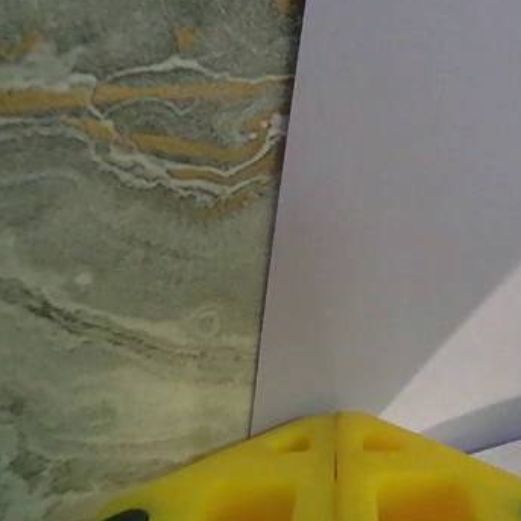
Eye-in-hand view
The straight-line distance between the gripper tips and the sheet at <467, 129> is 5.6cm.
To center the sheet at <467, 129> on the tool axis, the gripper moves 2.3cm to the right and 4.3cm up.
